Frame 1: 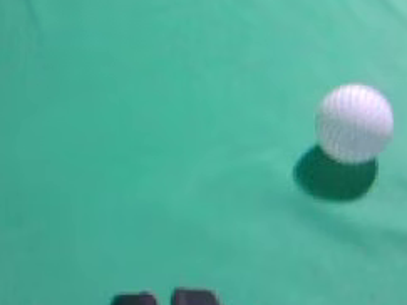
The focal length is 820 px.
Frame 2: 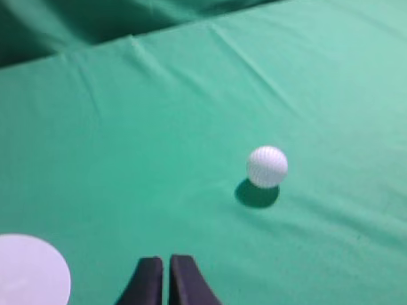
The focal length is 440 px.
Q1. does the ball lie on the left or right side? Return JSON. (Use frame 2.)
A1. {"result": "right"}

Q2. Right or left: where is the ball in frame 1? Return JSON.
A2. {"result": "right"}

